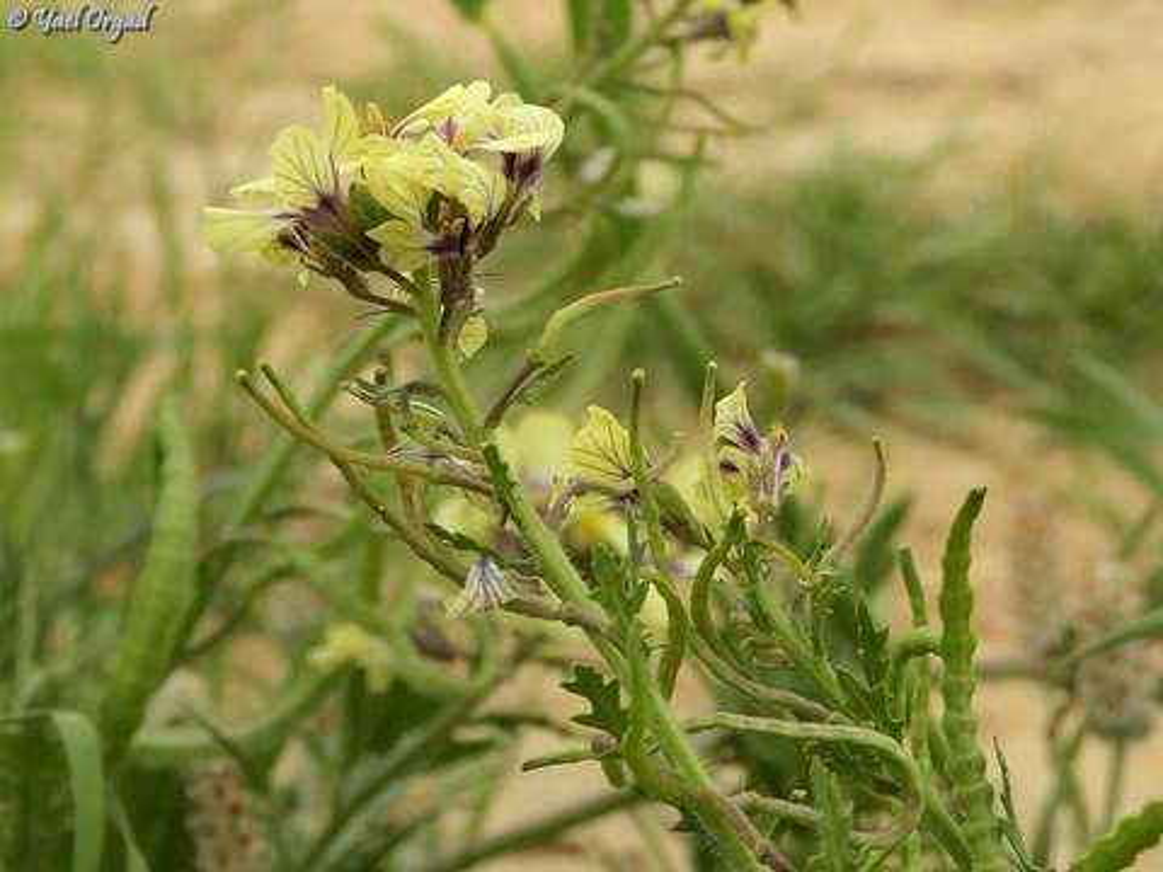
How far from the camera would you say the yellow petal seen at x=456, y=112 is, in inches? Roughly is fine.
15 in
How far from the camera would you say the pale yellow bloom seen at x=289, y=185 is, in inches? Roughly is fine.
15 in
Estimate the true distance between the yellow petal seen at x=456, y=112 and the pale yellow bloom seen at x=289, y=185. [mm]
20 mm
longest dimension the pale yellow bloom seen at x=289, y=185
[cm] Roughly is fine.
2 cm
